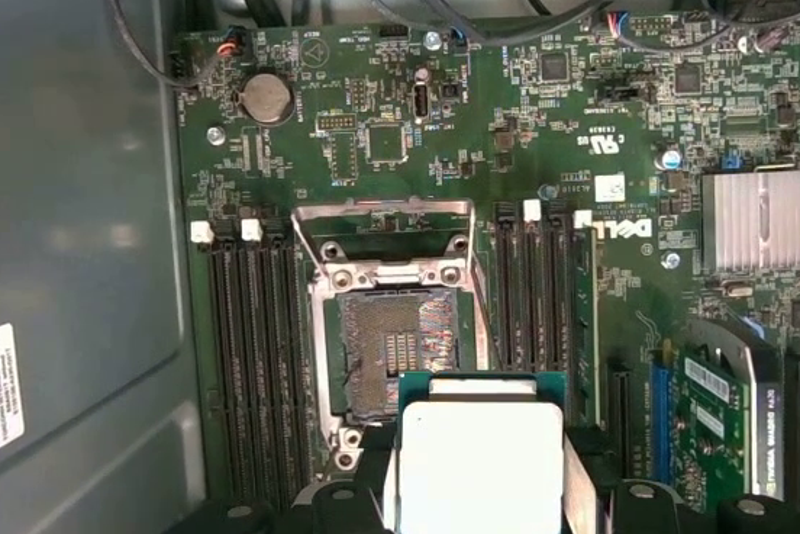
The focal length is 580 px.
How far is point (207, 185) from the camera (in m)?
0.249
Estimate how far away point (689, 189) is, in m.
0.254
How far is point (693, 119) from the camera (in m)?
0.252
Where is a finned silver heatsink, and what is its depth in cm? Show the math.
Position in the image: (758, 212)
Endpoints: (759, 173), (759, 269)
Size in the image = 269 − 173 = 96 px
Actual size ≈ 4.1 cm
Depth = focal length × actual size ÷ size in the image = 580 × 4.1 ÷ 96 = 24.8 cm
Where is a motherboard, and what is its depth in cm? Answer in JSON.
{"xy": [584, 206], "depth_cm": 25.3}
